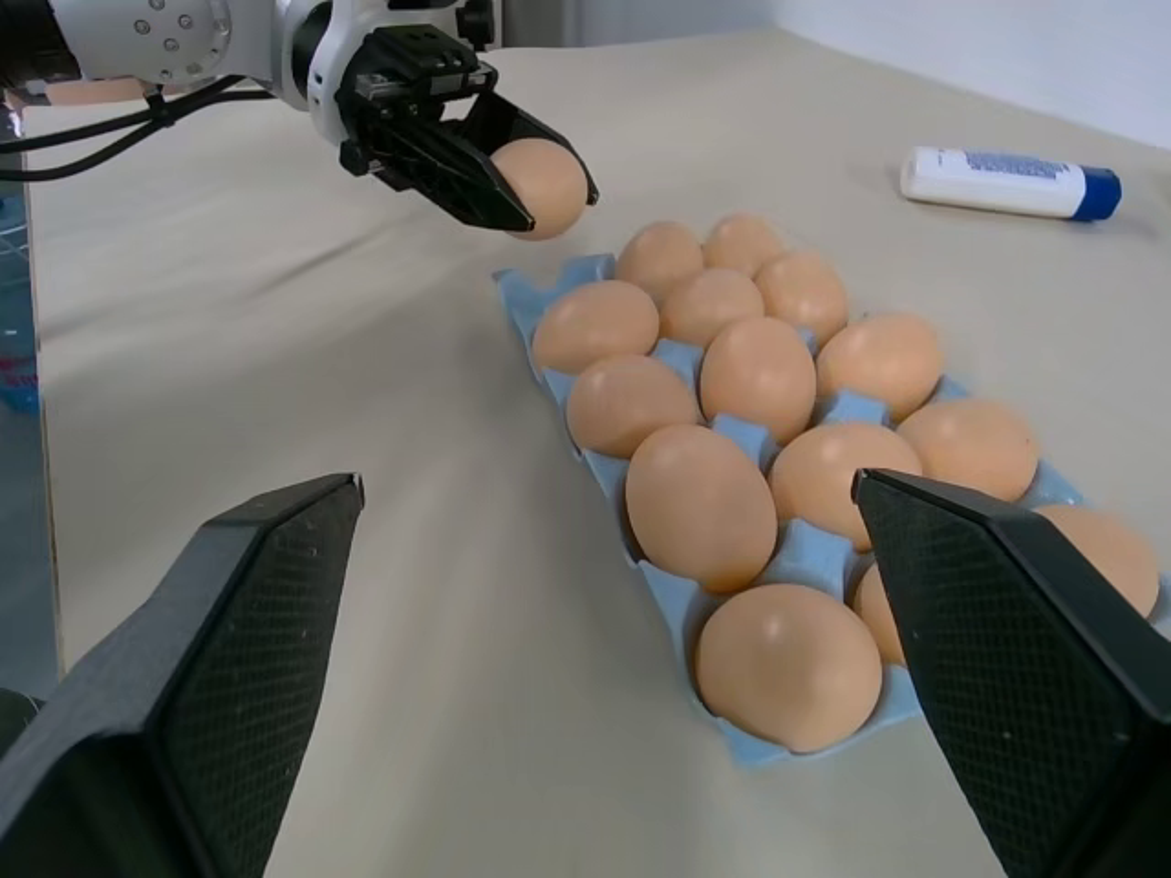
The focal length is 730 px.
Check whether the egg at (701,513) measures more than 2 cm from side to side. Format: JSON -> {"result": true}
